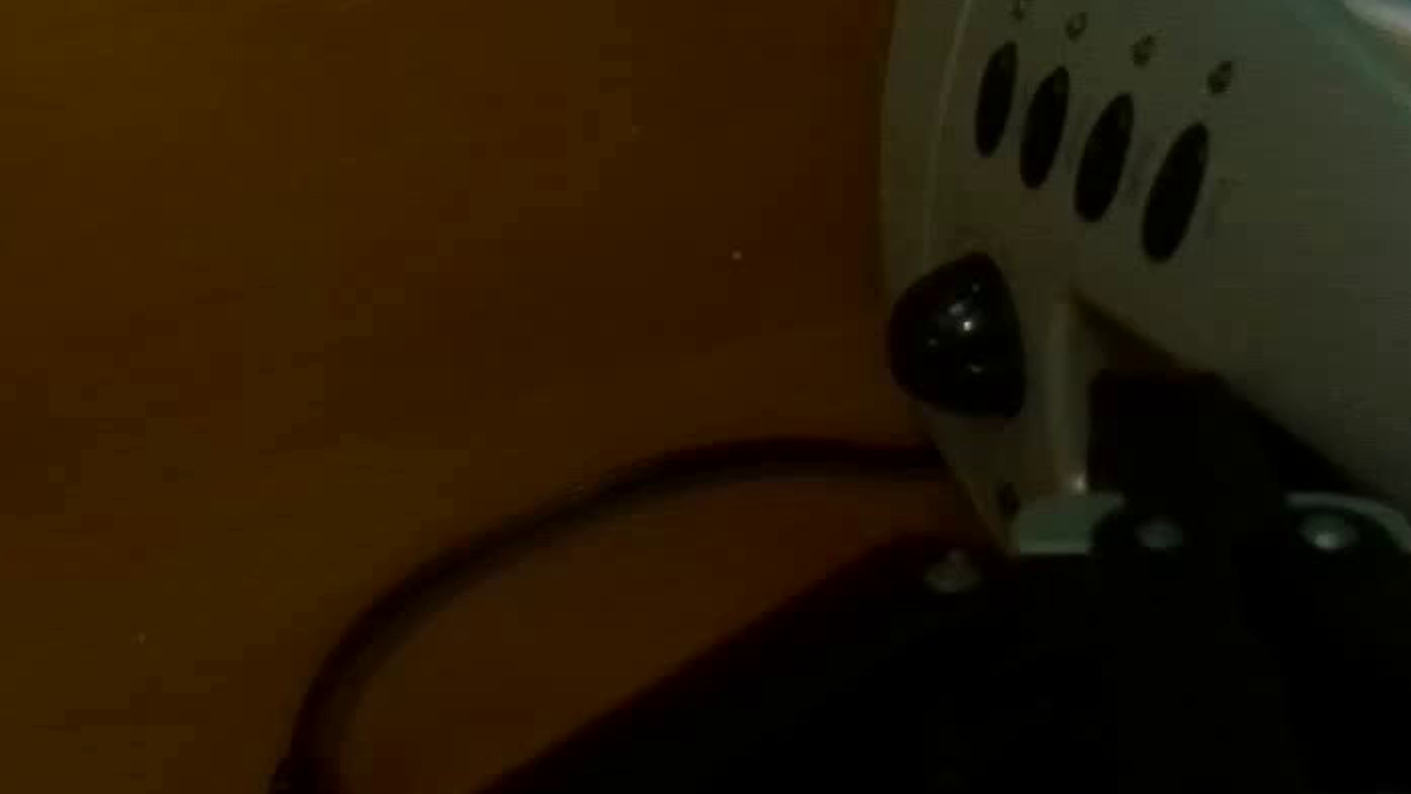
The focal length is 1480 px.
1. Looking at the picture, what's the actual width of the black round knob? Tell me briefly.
2.0 cm or so.
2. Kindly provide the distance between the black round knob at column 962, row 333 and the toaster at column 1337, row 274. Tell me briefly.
Approximately 6.7 cm.
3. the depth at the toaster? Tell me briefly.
Depth: 15.7 cm.
